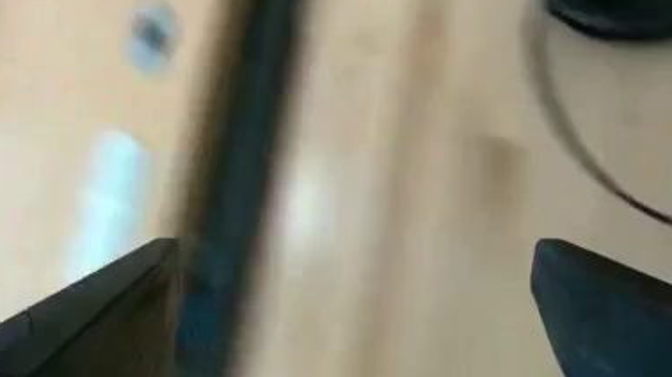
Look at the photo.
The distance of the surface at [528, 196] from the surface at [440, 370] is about 117mm.
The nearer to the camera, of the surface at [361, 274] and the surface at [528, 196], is the surface at [528, 196].
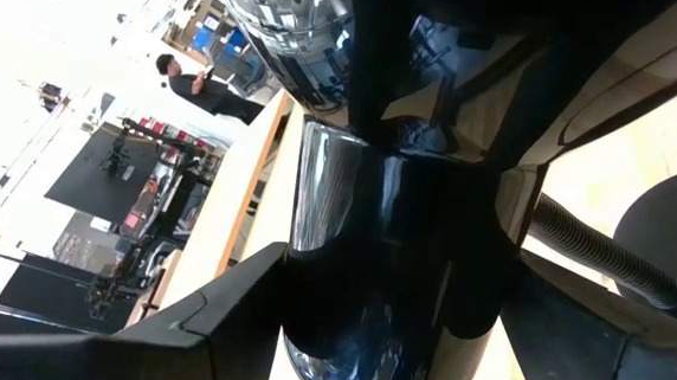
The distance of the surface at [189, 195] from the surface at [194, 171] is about 227mm.
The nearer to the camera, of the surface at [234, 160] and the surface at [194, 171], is the surface at [234, 160].
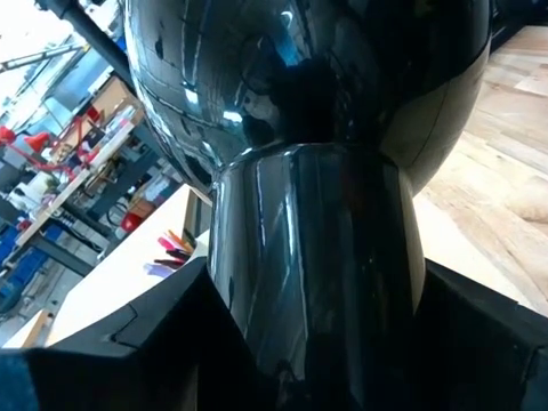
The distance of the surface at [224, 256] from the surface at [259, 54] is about 43mm.
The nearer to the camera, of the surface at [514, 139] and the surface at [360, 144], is the surface at [360, 144].
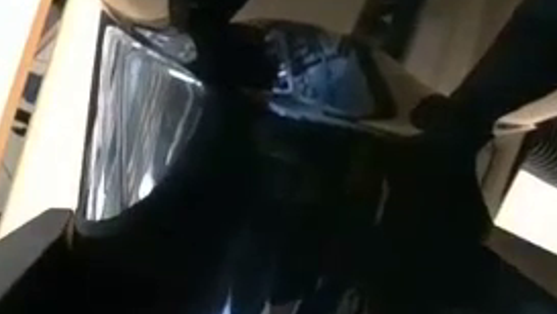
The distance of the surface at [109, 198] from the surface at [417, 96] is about 40mm.
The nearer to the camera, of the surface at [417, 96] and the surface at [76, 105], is the surface at [417, 96].
